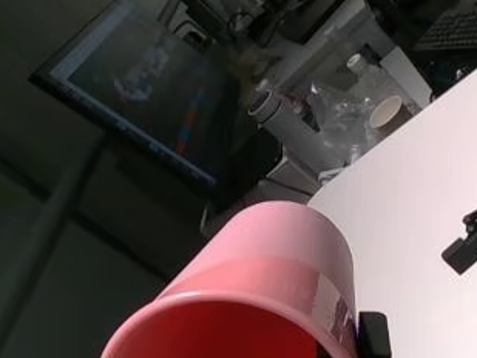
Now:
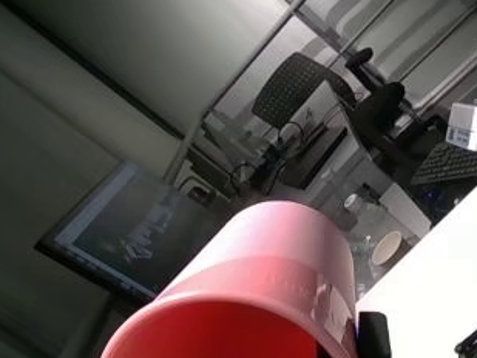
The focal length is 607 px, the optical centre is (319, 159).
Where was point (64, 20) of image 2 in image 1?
out of view
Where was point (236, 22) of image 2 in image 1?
out of view
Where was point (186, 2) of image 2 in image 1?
out of view
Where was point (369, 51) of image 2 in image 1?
out of view
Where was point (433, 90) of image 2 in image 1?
out of view
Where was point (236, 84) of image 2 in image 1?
out of view
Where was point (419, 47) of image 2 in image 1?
out of view
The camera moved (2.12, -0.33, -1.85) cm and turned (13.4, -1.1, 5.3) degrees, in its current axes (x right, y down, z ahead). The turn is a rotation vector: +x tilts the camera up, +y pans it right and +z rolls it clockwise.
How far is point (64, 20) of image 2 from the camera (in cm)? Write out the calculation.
Same point in image 1: out of view, so can't triangulate
Depth by eye ~ 323.4 cm
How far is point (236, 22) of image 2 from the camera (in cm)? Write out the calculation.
Same point in image 1: out of view, so can't triangulate
Depth by eye ~ 323.4 cm
